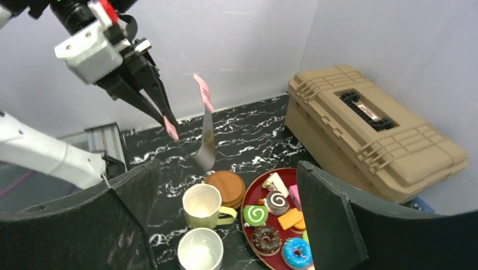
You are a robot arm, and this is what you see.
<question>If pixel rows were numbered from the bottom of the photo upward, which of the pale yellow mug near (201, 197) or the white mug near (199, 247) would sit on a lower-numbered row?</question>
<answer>The white mug</answer>
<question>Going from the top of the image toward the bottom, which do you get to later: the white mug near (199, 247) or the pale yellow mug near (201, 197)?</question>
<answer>The white mug</answer>
